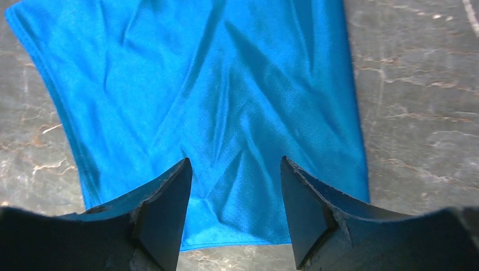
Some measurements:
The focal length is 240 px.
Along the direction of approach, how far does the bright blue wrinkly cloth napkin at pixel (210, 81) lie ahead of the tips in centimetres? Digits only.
7.0
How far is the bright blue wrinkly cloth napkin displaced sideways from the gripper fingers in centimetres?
left by 2.0
